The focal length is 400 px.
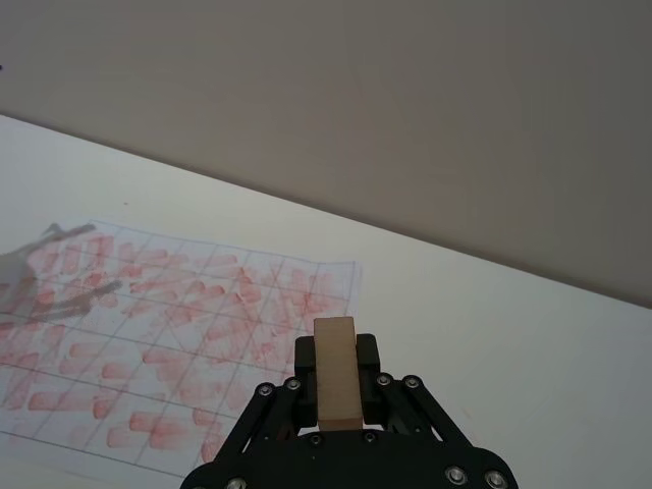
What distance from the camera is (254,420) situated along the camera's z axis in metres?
0.13

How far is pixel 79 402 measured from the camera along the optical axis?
259 mm

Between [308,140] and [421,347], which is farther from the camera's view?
[308,140]

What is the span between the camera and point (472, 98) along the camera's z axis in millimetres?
300

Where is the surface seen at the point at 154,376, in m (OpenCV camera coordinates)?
(-0.119, 0.091, 0.275)

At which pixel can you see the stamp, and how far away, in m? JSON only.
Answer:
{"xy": [335, 370], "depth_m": 0.153}

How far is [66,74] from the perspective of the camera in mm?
470

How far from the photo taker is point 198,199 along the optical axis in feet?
1.36

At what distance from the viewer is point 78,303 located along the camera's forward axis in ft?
1.04

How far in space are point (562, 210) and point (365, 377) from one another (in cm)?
25.2

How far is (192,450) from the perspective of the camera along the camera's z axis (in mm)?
240

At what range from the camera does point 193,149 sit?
1.522 ft

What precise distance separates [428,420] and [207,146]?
402mm

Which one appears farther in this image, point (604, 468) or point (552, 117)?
point (552, 117)

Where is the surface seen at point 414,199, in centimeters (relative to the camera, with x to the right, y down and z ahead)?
(8.1, -4.2, 37.4)

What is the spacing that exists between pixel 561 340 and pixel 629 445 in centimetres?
7.4

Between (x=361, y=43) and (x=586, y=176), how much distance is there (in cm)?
19.8

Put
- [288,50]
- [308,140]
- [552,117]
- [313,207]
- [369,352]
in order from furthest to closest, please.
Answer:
[313,207]
[308,140]
[288,50]
[552,117]
[369,352]
